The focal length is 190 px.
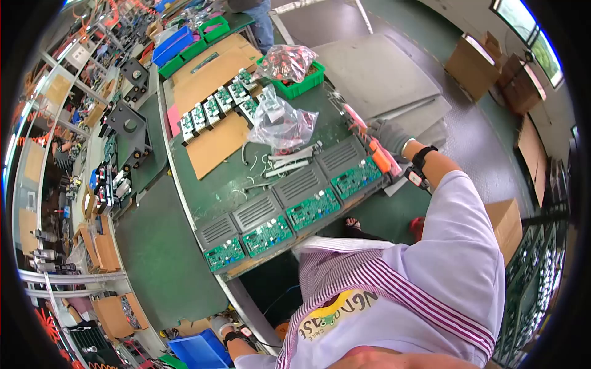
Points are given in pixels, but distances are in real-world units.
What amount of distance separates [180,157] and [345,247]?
0.698m

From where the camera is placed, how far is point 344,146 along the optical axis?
56.8cm

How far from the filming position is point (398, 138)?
41.9cm

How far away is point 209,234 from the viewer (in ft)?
1.834

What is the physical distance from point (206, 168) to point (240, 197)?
0.587ft

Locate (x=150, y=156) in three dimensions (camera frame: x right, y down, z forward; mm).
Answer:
(-677, -121, 700)

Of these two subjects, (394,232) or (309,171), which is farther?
(394,232)

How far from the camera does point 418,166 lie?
354 mm

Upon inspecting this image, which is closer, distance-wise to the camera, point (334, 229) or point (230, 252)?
point (230, 252)

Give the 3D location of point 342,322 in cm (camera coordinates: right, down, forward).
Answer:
(6.5, 19.1, 19.7)

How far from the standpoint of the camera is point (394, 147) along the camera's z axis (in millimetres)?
424

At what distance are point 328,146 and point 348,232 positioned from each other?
80.4 cm

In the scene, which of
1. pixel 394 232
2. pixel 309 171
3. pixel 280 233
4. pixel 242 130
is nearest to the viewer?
pixel 280 233

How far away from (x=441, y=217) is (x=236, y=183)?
57.9 centimetres

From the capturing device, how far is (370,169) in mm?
512

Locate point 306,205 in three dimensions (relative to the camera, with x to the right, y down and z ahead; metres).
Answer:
(0.035, 0.065, 0.519)

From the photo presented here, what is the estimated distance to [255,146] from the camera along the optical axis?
0.640 meters

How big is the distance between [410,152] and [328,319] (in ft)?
1.261

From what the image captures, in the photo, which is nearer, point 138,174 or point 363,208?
point 138,174

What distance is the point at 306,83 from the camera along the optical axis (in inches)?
24.34

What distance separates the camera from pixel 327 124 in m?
0.618

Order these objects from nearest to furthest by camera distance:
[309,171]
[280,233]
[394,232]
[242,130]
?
1. [280,233]
2. [309,171]
3. [242,130]
4. [394,232]

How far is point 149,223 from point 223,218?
0.408m
